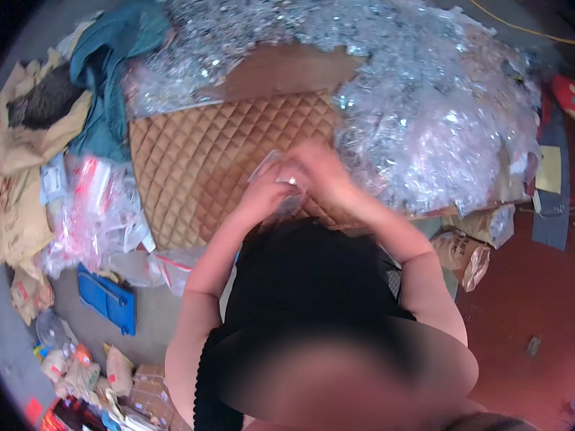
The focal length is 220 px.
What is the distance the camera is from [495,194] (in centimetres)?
67.7

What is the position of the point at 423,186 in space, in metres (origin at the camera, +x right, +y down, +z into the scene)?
(0.425, -0.094, 0.598)

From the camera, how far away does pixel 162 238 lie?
24.86 inches

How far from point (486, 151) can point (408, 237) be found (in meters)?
0.651

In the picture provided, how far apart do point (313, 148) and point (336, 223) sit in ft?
1.202

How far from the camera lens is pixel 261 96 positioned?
1.942ft

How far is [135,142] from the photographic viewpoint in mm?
489

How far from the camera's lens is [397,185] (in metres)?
0.604

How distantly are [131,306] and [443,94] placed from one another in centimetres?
228.4

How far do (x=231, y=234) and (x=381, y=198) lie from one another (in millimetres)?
463

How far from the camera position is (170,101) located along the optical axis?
0.541m

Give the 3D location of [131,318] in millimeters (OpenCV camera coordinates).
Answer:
(-1347, 848, 1377)

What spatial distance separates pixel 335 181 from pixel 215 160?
405 mm

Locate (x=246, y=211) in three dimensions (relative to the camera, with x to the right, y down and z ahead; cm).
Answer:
(-7.4, -0.7, 40.1)

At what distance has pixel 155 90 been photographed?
1.638 ft

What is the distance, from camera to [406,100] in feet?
1.724

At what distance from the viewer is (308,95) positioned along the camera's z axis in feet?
1.969
